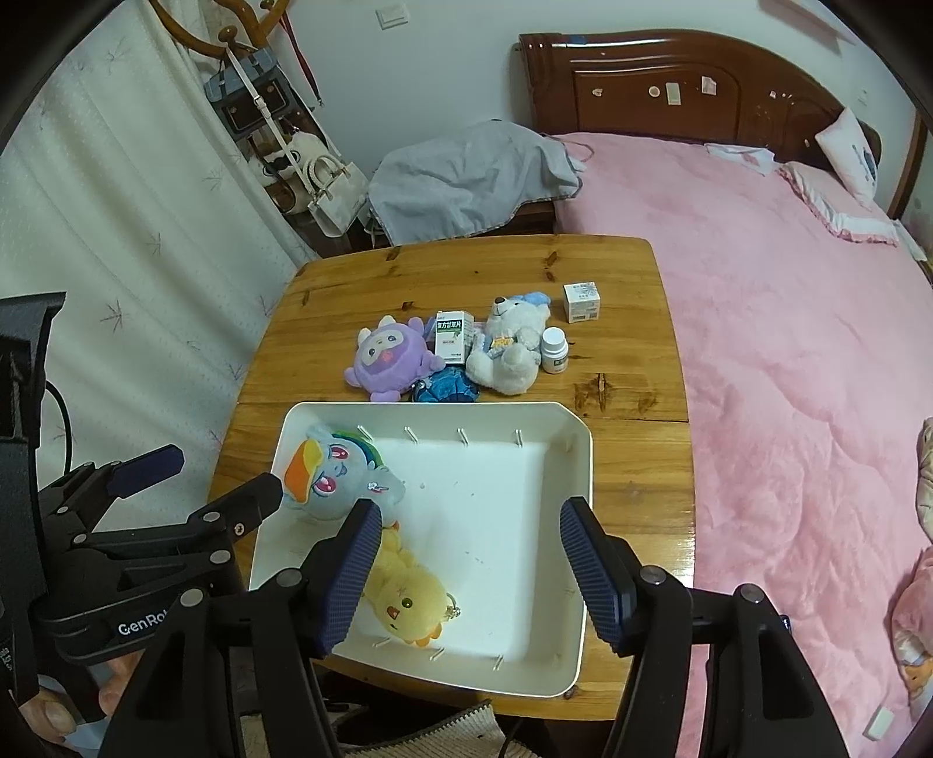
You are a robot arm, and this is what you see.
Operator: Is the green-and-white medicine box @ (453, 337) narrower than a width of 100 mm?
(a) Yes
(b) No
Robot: (a)
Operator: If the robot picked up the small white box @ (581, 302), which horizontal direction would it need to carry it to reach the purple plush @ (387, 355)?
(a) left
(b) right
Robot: (a)
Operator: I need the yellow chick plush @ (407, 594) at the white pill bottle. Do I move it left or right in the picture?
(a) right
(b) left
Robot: (a)
